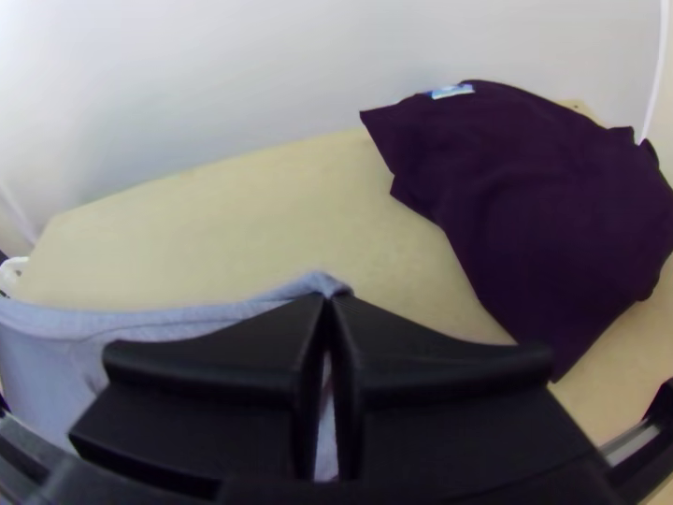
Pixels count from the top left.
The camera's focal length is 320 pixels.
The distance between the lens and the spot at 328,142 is 41cm.
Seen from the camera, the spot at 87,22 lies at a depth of 31cm.
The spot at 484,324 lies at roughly 22cm from the camera.
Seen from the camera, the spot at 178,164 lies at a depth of 57cm.
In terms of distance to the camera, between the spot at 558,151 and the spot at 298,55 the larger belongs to the spot at 298,55.
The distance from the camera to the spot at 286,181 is 38cm.
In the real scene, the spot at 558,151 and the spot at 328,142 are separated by 28cm, point to point.
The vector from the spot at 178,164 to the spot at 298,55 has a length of 33cm.
